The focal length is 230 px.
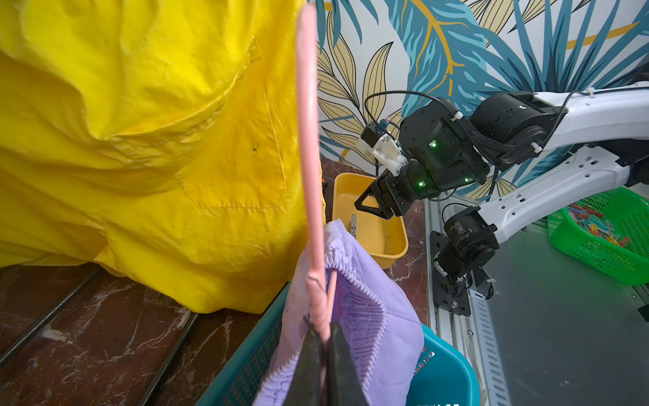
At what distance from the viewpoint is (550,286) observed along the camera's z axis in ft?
1.790

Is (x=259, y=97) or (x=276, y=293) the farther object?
(x=276, y=293)

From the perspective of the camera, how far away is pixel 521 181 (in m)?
0.679

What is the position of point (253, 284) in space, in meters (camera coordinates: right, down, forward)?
(-0.116, 0.128, 0.376)

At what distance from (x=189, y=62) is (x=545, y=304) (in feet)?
2.457

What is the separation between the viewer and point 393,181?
0.365m

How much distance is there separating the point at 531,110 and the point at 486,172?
0.257 ft

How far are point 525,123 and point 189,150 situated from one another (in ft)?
1.209

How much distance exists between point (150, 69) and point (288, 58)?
3.88 inches

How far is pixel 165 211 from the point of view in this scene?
294 millimetres

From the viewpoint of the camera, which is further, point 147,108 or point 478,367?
point 478,367

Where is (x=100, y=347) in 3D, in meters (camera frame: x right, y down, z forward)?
(-0.314, 0.191, 0.318)

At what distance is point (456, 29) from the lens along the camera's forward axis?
52.1 cm

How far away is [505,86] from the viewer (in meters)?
0.556

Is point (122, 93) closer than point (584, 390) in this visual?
Yes

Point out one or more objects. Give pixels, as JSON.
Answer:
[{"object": "pink hanger", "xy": [309, 159]}]

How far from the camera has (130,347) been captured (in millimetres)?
324

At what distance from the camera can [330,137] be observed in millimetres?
776
